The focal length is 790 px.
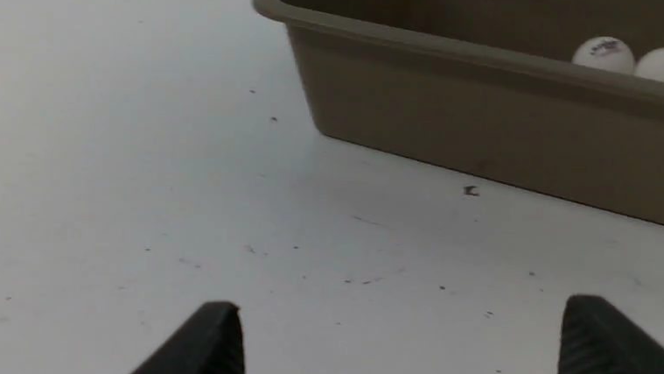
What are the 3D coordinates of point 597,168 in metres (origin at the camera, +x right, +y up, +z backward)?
(0.136, 0.009, -0.400)

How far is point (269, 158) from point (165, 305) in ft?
0.431

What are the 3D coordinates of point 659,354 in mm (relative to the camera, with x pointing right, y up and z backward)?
(39, -20, -94)

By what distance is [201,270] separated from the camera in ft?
1.262

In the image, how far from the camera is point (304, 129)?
19.60 inches

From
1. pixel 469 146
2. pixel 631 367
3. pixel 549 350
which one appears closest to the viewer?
pixel 631 367

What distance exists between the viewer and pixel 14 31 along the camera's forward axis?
2.030ft

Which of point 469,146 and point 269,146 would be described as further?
point 269,146

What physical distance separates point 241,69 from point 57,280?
0.776 feet

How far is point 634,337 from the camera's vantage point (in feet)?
0.323

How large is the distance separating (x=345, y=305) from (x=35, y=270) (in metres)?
0.147

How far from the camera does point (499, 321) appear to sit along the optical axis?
1.164 feet

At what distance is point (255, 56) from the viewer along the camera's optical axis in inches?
23.08

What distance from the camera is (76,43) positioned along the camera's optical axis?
60.1cm

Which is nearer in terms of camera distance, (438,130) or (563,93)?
(563,93)

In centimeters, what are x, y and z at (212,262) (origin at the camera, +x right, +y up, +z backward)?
(-5.8, -3.6, -39.0)

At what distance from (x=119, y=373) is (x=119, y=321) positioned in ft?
0.104

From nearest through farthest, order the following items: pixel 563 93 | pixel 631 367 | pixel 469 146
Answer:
pixel 631 367 < pixel 563 93 < pixel 469 146

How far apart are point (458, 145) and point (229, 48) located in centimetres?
23.4

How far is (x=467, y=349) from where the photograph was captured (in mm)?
341

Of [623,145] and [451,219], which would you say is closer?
[623,145]

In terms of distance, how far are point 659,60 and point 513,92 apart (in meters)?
0.162

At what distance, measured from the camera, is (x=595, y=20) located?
54.3 centimetres
